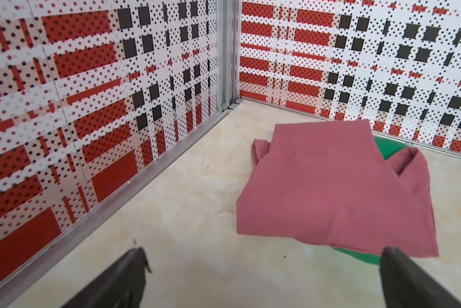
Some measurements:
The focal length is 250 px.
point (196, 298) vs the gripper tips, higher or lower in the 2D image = lower
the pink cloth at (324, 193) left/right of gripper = right
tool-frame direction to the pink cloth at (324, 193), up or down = down
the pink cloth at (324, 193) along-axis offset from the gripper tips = 0.115 meters
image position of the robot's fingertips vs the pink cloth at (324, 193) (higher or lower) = lower
